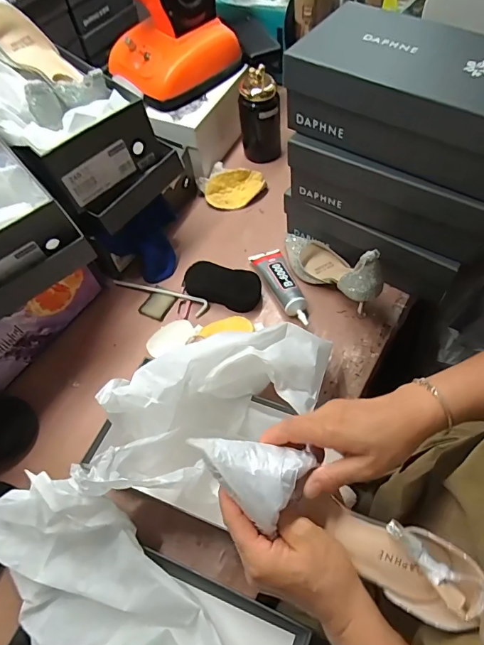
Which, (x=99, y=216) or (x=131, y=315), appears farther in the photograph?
(x=131, y=315)

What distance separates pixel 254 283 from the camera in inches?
27.37

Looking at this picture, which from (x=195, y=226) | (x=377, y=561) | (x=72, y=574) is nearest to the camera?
(x=377, y=561)

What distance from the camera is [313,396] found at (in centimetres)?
50.3

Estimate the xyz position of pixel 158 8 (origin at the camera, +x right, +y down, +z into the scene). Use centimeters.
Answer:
(-13.4, -51.6, 75.9)

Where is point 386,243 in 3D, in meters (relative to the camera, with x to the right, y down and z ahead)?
(0.219, -0.118, 0.621)

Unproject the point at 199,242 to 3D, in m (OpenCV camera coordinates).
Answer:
(-0.072, -0.139, 0.767)

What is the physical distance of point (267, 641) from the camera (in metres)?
0.436

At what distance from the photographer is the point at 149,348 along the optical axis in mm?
665

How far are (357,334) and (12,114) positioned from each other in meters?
0.545

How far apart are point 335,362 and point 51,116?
0.521 meters

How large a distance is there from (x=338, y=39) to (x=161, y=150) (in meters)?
0.289

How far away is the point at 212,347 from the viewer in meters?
0.473

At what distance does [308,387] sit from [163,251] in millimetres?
373

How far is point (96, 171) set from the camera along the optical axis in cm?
61.1

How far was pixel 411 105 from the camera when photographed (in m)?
0.473

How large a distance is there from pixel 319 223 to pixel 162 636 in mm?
604

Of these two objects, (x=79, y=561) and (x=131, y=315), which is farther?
(x=131, y=315)

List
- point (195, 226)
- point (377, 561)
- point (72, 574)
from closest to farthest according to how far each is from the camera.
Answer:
1. point (377, 561)
2. point (72, 574)
3. point (195, 226)

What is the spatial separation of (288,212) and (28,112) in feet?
1.255

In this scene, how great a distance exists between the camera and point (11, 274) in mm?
536

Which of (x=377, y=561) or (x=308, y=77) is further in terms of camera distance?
(x=308, y=77)

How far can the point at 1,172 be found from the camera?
51.0 cm
